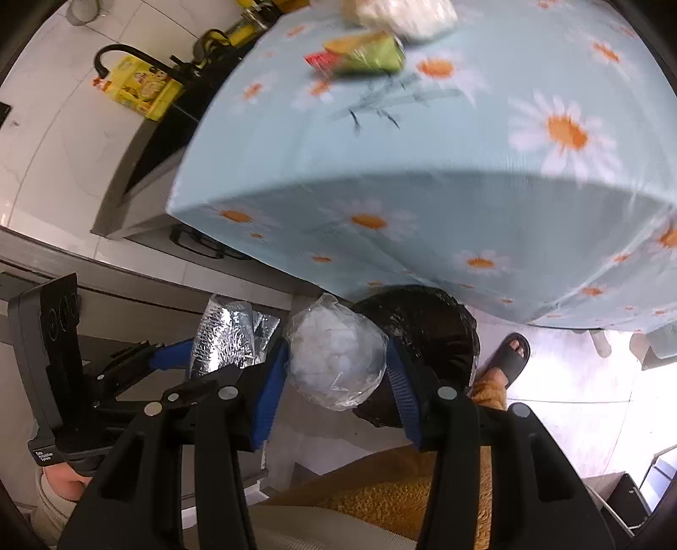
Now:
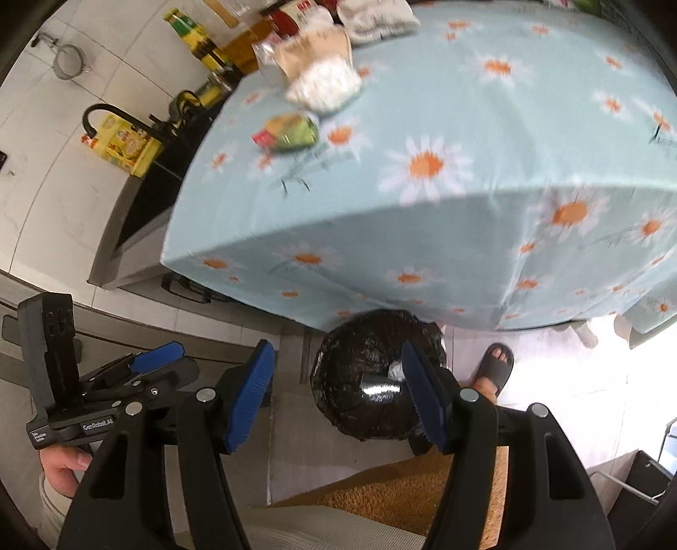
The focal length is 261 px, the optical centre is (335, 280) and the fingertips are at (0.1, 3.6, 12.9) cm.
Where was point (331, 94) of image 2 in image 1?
[424, 17]
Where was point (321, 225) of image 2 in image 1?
[415, 178]
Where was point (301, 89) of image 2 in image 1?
[385, 4]
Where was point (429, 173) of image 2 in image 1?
[574, 144]
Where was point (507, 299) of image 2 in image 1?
[562, 301]
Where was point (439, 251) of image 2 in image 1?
[536, 242]
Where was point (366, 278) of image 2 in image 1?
[429, 254]
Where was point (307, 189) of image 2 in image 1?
[394, 124]
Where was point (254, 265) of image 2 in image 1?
[289, 222]
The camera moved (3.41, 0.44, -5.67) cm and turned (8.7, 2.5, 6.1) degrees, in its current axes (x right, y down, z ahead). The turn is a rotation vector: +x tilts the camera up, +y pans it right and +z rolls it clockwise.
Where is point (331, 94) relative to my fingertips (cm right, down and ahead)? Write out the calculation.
In image 1: (424, 17)
Lens distortion: too large to triangulate
Depth ≈ 16.3 cm
Right of the camera ≈ -0.3 cm
Down from the camera ≈ -14.4 cm
Offset = (right, down, depth) − fingertips = (-0.3, -14.4, 16.3) − (0.1, 3.6, 12.9) = (-0.4, -18.0, 3.4) cm
Between the fingers? no
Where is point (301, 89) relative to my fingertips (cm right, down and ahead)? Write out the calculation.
In image 1: (385, 4)
Lens distortion: too large to triangulate
Depth ≈ 15.9 cm
Right of the camera ≈ -2.6 cm
Down from the camera ≈ -14.6 cm
Offset = (right, down, depth) − fingertips = (-2.6, -14.6, 15.9) − (0.1, 3.6, 12.9) = (-2.7, -18.2, 3.0) cm
Between the fingers? no
